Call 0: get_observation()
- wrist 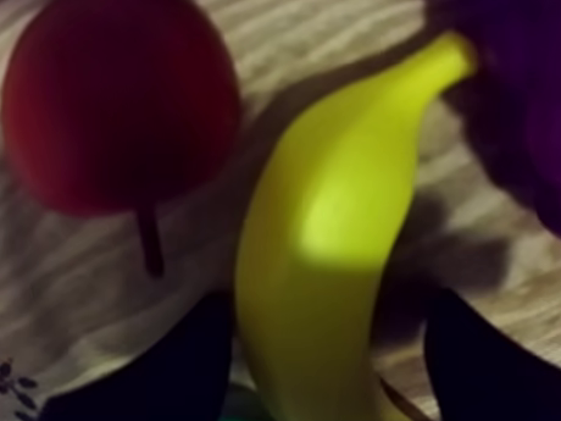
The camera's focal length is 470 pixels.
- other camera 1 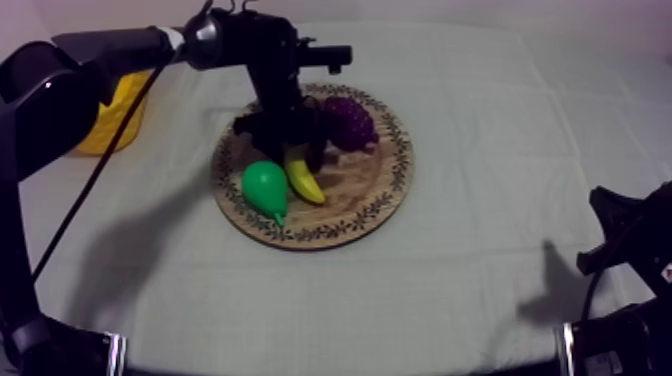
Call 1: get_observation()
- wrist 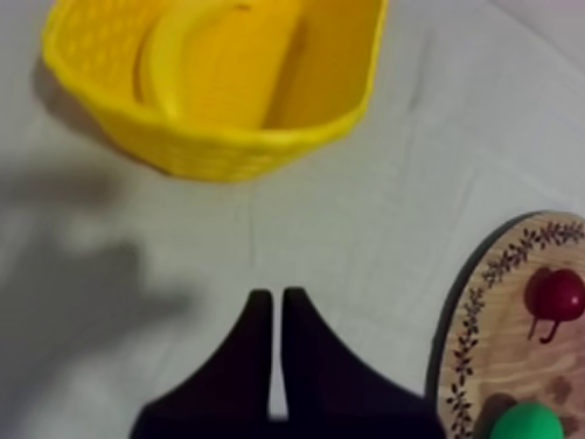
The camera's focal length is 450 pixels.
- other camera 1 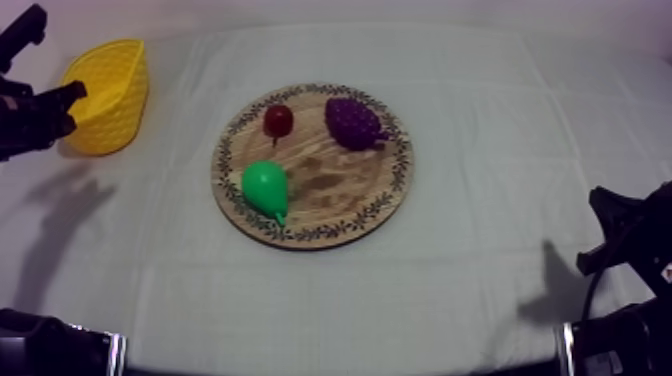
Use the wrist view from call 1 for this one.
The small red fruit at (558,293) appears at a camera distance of 350 mm.
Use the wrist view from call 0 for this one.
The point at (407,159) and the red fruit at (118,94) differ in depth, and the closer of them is the red fruit at (118,94).
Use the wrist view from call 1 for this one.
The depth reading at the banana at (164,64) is 326 mm.
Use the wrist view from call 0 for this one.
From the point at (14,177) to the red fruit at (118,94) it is 70 mm.
